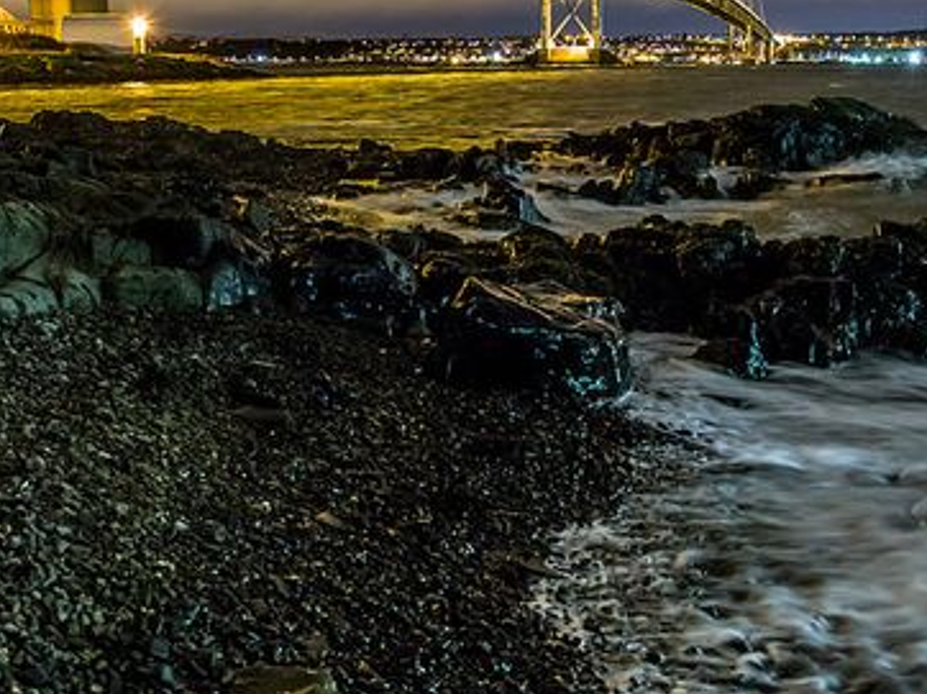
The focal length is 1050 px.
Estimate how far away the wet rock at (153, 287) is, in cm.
400.8
